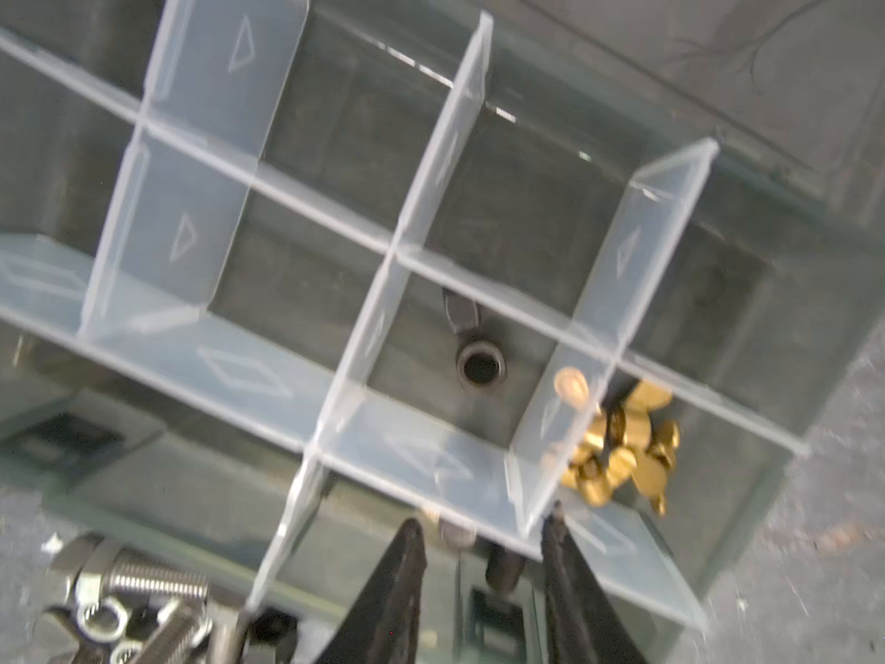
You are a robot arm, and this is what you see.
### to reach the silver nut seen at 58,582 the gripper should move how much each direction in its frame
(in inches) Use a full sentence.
The arm brings its fingertips to the silver nut seen at 58,582 by translating the gripper 7.1 inches to the left, 3.1 inches down and 1.6 inches forward.

